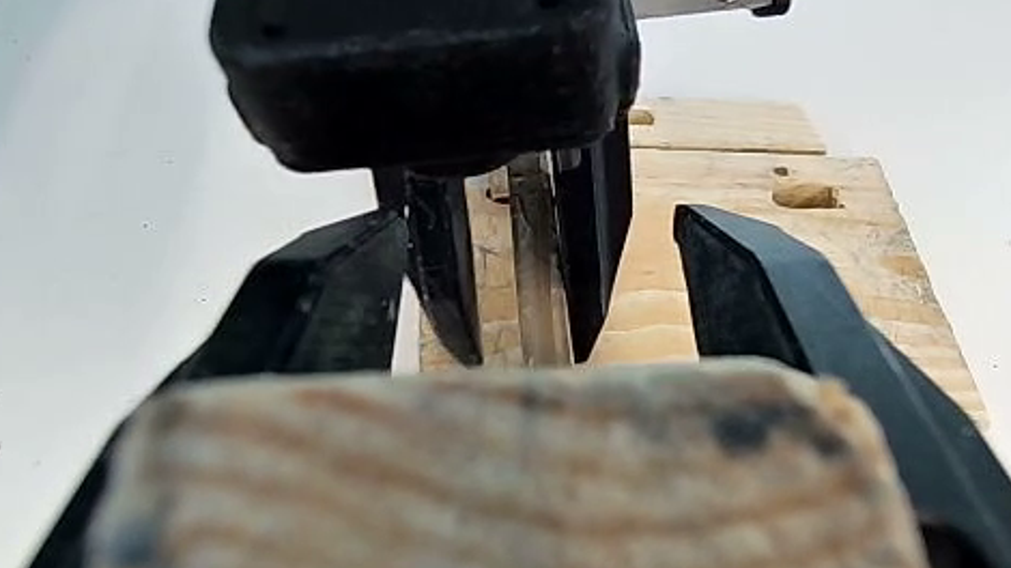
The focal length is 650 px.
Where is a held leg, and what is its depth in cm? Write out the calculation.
Pixel: (495, 528)
Opposite edges: (89, 529), (917, 529)
Apparent size = 917 - 89 = 828 px
Physical size ≈ 6.7 cm
Distance = focal length · physical size / apparent size = 650 · 6.7 / 828 = 5.3 cm
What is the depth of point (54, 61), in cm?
30.8
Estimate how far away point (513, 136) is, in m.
0.081
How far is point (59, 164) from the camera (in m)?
0.281
